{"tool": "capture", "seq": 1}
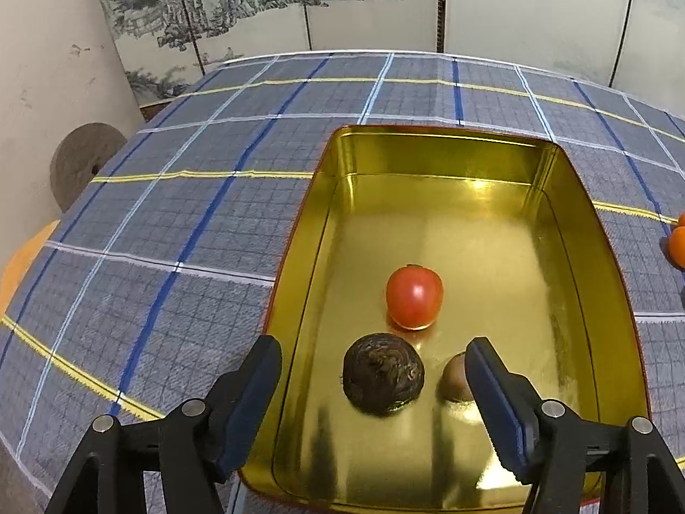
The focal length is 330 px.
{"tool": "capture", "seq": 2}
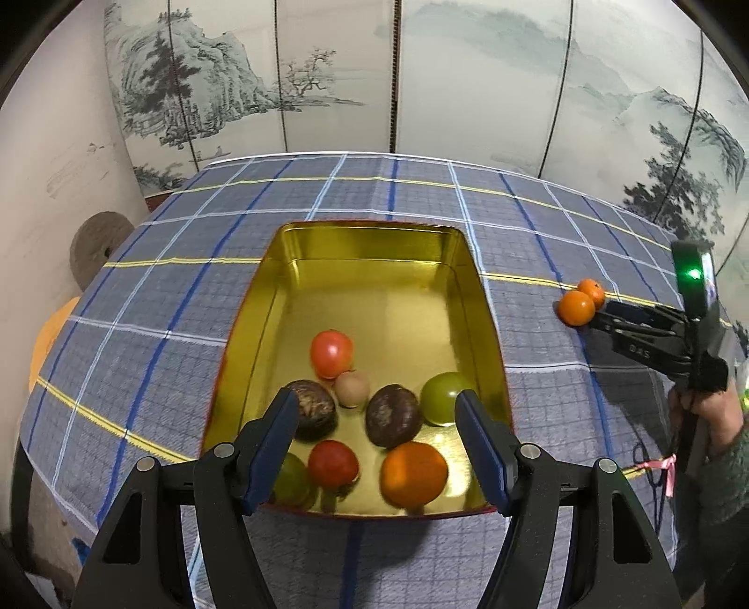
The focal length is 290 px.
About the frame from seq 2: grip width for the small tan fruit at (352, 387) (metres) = 0.023
